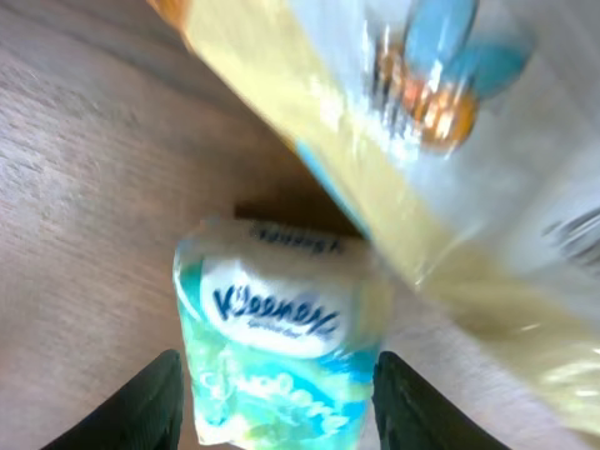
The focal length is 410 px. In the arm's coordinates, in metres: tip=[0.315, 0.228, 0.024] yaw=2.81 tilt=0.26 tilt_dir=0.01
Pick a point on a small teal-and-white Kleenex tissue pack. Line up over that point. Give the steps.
Small teal-and-white Kleenex tissue pack: pixel (280, 338)
Going straight down, the gripper lands at: (276, 369)
Gap right in the image ≈ 0.001 m
Gap up in the image ≈ 0.010 m
Image right, in the arm's axes = (cos(yaw), sin(yaw)) = (cos(2.81), sin(2.81)) = (-0.946, 0.326)
Image up, in the arm's axes = (-sin(yaw), cos(yaw)) = (-0.326, -0.946)
Move = gap right × image right + gap up × image up = 0.001 × (-0.946, 0.326) + 0.010 × (-0.326, -0.946) = (-0.004, -0.009) m
Goal = tip + move = (0.315, 0.228) + (-0.004, -0.009) = (0.311, 0.219) m
Distance to move = √((-0.004)² + (-0.009)²) = 0.010 m
Lined up before moving (within 0.02 m)? 0.010 < 0.02, so yes
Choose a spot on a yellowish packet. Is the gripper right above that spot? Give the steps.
Yellowish packet: pixel (381, 163)
Going straight down, the gripper lands at: (276, 369)
Gap right in the image ≈ 0.018 m
Gap up in the image ≈ 0.043 m
Image right, in the arm's axes = (cos(yaw), sin(yaw)) = (cos(2.81), sin(2.81)) = (-0.946, 0.326)
Image up, in the arm's axes = (-sin(yaw), cos(yaw)) = (-0.326, -0.946)
Move = gap right × image right + gap up × image up = 0.018 × (-0.946, 0.326) + 0.043 × (-0.326, -0.946) = (-0.031, -0.035) m
Goal = tip + move = (0.315, 0.228) + (-0.031, -0.035) = (0.284, 0.193) m
Distance to move = √((-0.031)² + (-0.035)²) = 0.047 m
Lined up (within 0.02 m)? 0.047 ≥ 0.02, so no
